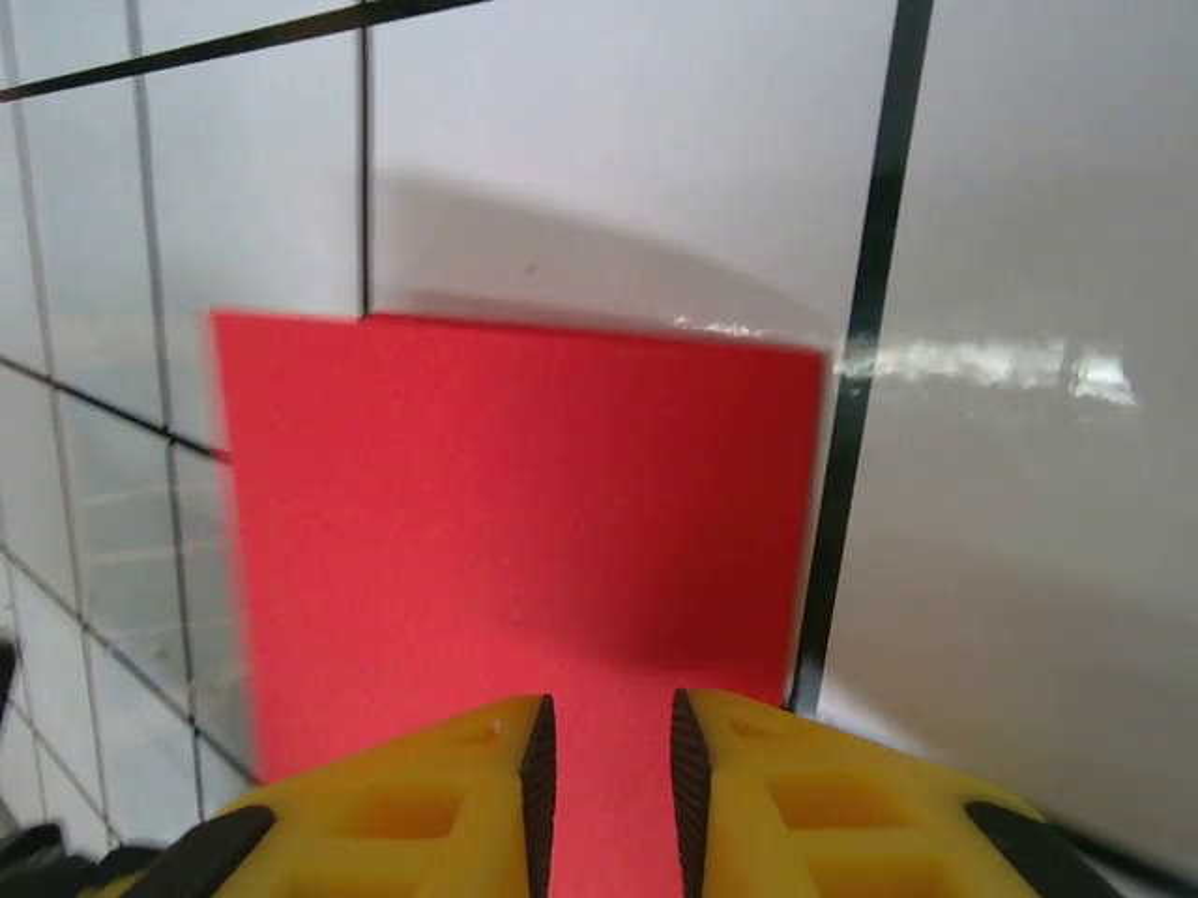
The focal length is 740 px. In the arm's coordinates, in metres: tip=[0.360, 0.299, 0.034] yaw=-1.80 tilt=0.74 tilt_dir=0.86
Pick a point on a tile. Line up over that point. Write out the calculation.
Tile: pixel (85, 163)
Where the gripper would land: (702, 672)
Offset right in the picture ≈ -0.216 m
Offset up in the picture ≈ 0.107 m
Picture right, in the arm's axes = (cos(yaw), sin(yaw)) = (cos(-1.80), sin(-1.80)) = (-0.227, -0.974)
Picture up, in the arm's axes = (-sin(yaw), cos(yaw)) = (0.974, -0.227)
Move = offset right × picture right + offset up × picture up = -0.216 × (-0.227, -0.974) + 0.107 × (0.974, -0.227) = (0.153, 0.186) m
Goal = tip + move = (0.360, 0.299) + (0.153, 0.186) = (0.513, 0.485) m
Length of the move = √(0.153² + 0.186²) = 0.241 m
Lined up before moving (within 0.02 m)? 0.241 ≥ 0.02, so no
